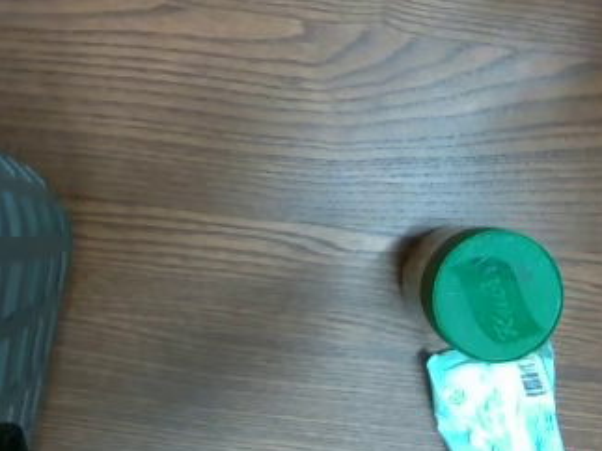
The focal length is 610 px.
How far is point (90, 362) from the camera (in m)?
0.370
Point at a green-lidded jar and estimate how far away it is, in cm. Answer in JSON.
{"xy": [481, 280], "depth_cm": 29.3}
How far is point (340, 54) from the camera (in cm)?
36.9
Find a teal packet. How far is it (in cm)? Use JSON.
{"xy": [494, 396], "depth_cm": 35.7}
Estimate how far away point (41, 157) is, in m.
0.363
